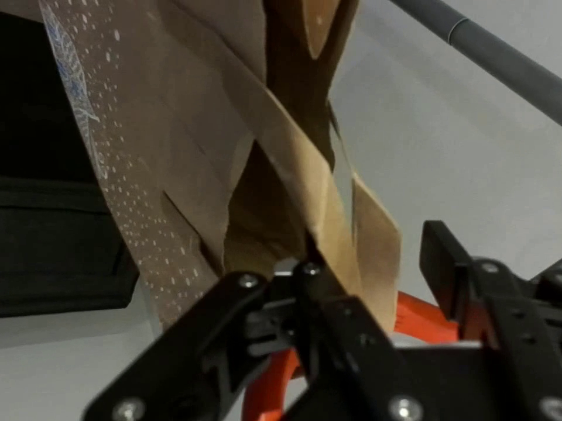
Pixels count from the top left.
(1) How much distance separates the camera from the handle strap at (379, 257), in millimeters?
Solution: It's roughly 154 mm from the lens.
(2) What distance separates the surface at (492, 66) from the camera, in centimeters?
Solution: Depth: 38.2 cm.
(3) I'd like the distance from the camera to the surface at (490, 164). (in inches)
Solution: Roughly 20.6 in.
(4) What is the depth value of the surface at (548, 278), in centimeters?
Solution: Somewhere near 11.7 cm.
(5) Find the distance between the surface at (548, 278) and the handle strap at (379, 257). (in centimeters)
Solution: My estimate is 5.4 cm.
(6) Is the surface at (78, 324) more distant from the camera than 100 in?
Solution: no
